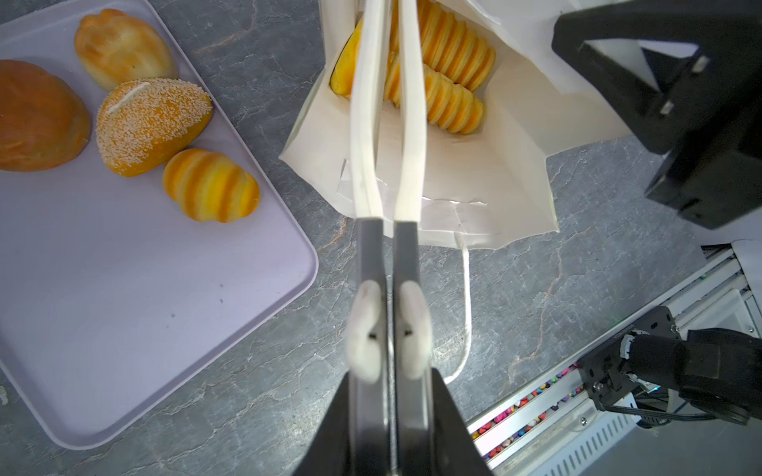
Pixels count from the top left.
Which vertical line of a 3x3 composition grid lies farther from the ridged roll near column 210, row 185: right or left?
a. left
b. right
b. right

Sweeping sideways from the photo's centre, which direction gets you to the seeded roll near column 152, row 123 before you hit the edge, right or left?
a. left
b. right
a. left

